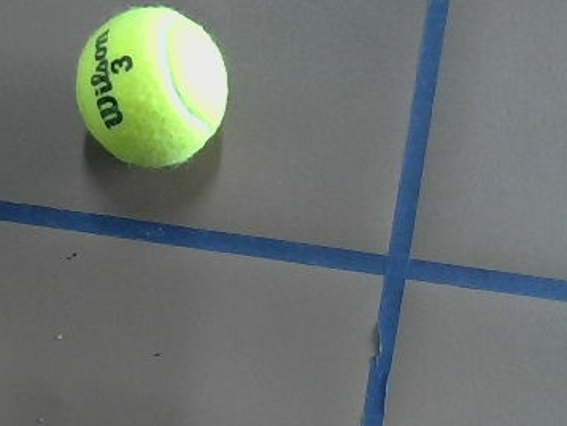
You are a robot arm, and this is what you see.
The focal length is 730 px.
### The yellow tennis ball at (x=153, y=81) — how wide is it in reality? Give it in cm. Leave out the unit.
6.4

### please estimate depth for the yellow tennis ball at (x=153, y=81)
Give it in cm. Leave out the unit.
29.7

